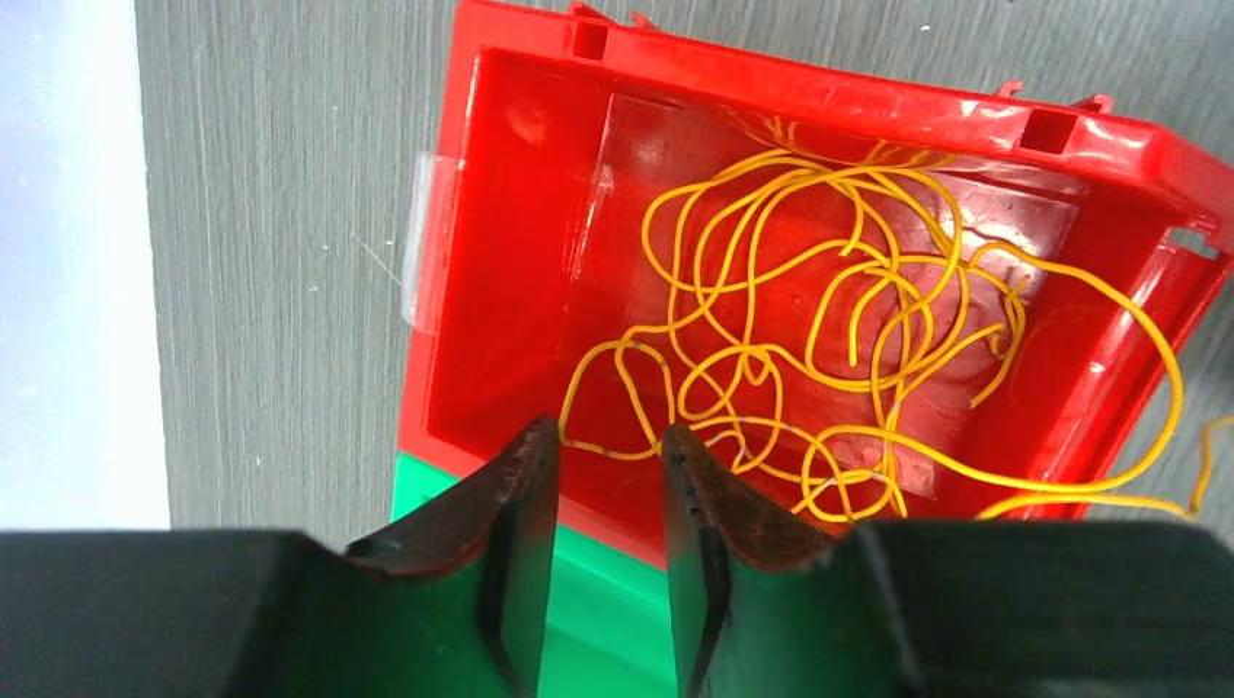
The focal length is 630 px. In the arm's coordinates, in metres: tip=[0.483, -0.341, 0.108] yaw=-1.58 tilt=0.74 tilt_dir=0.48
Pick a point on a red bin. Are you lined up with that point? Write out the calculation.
Red bin: at (502, 205)
Spot straight below the gripper: (693, 358)
Offset right in the picture ~ -0.039 m
Offset up in the picture ~ 0.052 m
Picture right, in the arm's axes = (cos(yaw), sin(yaw)) = (cos(-1.58), sin(-1.58)) = (-0.009, -1.000)
Picture up, in the arm's axes = (-sin(yaw), cos(yaw)) = (1.000, -0.009)
Move = offset right * picture right + offset up * picture up = -0.039 * (-0.009, -1.000) + 0.052 * (1.000, -0.009) = (0.052, 0.039) m
New position = tip + move = (0.483, -0.341) + (0.052, 0.039) = (0.535, -0.302) m
Length of the move = sqrt(0.052**2 + 0.039**2) = 0.065 m
Lined up (within 0.02 m)? 0.065 >= 0.02, so no
